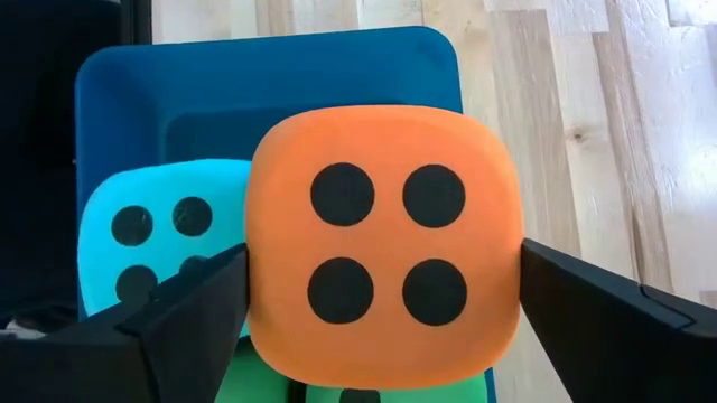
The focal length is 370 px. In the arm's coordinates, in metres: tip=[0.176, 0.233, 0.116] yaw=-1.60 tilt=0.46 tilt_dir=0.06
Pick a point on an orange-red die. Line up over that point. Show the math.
Orange-red die: at (383, 246)
Spot straight below the gripper: (391, 261)
Gap right in the picture ≈ -0.003 m
Gap up in the picture ≈ 0.005 m
Picture right, in the arm's axes = (cos(yaw), sin(yaw)) = (cos(-1.60), sin(-1.60)) = (-0.029, -1.000)
Picture up, in the arm's axes = (-sin(yaw), cos(yaw)) = (1.000, -0.029)
Move = gap right × picture right + gap up × picture up = -0.003 × (-0.029, -1.000) + 0.005 × (1.000, -0.029) = (0.005, 0.003) m
Goal = tip + move = (0.176, 0.233) + (0.005, 0.003) = (0.181, 0.236) m
Distance to move = √(0.005² + 0.003²) = 0.006 m
Lined up already (within 0.02 m)? 0.006 < 0.02, so yes
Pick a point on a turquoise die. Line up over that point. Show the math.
Turquoise die: at (150, 230)
Spot straight below the gripper: (391, 261)
Gap right in the picture ≈ -0.098 m
Gap up in the picture ≈ 0.009 m
Picture right, in the arm's axes = (cos(yaw), sin(yaw)) = (cos(-1.60), sin(-1.60)) = (-0.029, -1.000)
Picture up, in the arm's axes = (-sin(yaw), cos(yaw)) = (1.000, -0.029)
Move = gap right × picture right + gap up × picture up = -0.098 × (-0.029, -1.000) + 0.009 × (1.000, -0.029) = (0.012, 0.098) m
Goal = tip + move = (0.176, 0.233) + (0.012, 0.098) = (0.188, 0.331) m
Distance to move = √(0.012² + 0.098²) = 0.099 m
Lined up already (within 0.02 m)? 0.099 ≥ 0.02, so no
